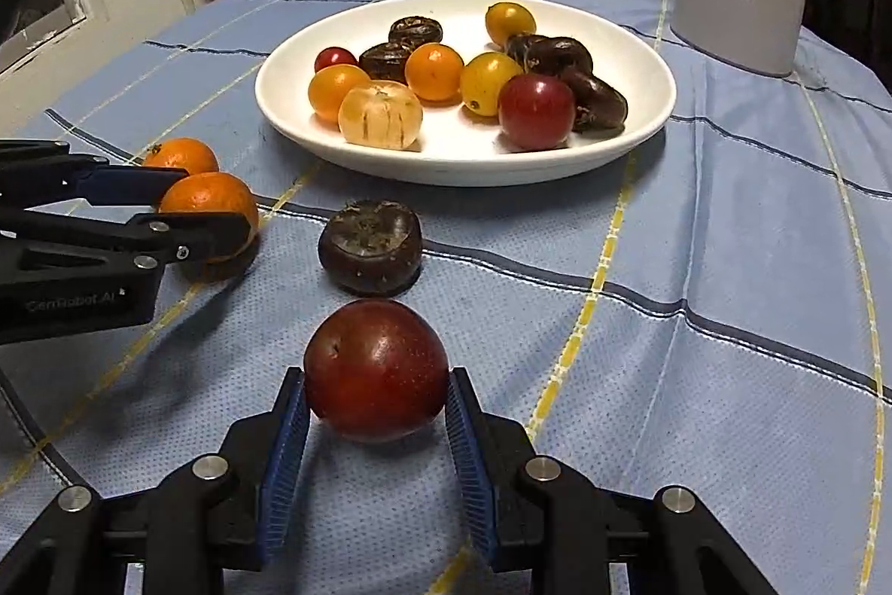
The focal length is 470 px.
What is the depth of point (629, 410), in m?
0.130
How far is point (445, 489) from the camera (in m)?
0.126
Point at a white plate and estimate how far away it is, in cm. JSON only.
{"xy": [470, 163], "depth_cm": 17.3}
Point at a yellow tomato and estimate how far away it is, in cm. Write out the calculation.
Pixel: (382, 112)
Opposite edges: (340, 108), (422, 119)
Size in the image = sqrt((422 - 340)^2 + (119 - 108)^2) = 83 px
Real size: about 3.9 cm
Depth = focal length * real size / size in the image = 470 * 3.9 / 83 = 22.1 cm
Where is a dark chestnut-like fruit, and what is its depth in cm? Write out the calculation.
Pixel: (369, 248)
Opposite edges: (318, 248), (422, 248)
Size in the image = 422 - 318 = 104 px
Real size: about 4.0 cm
Depth = focal length * real size / size in the image = 470 * 4.0 / 104 = 18.1 cm
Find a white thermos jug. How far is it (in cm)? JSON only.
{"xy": [724, 7], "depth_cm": 27.1}
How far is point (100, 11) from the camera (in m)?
1.067
